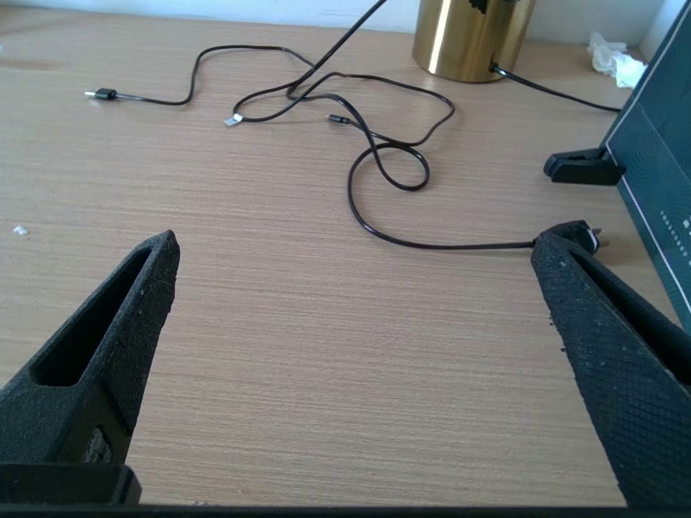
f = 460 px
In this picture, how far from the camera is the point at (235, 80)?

About 497 mm from the camera.

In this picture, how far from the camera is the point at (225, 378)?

About 284 mm from the camera.

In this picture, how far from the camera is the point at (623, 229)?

About 396 mm from the camera.

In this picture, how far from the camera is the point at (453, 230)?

About 378 mm from the camera.

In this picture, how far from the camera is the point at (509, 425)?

About 281 mm from the camera.

